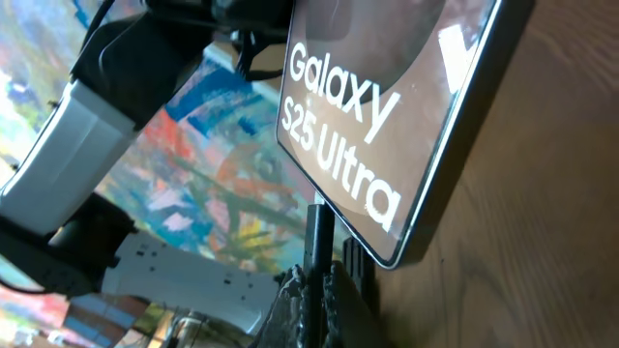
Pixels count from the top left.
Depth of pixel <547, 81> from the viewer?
0.425 m
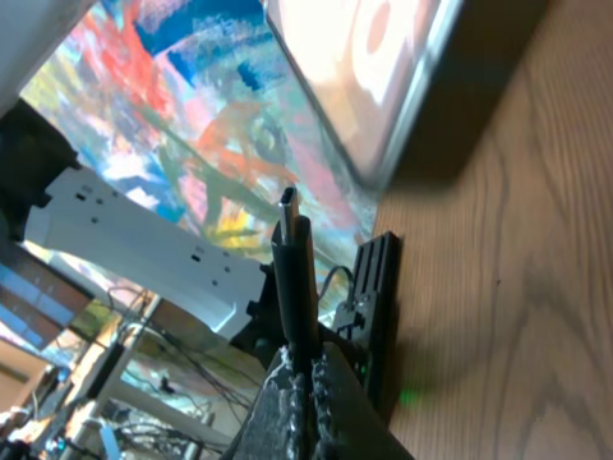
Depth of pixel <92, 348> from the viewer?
2.098 m
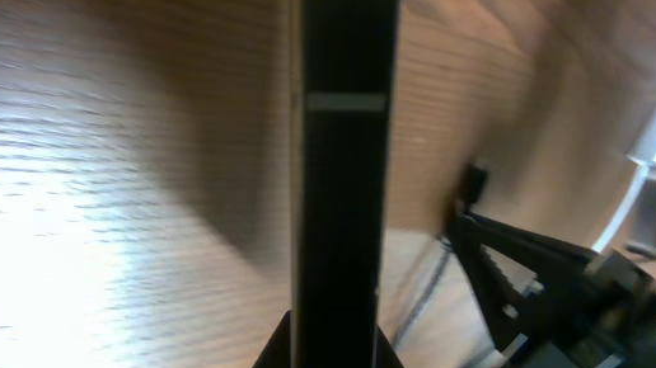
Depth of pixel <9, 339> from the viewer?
0.128 m
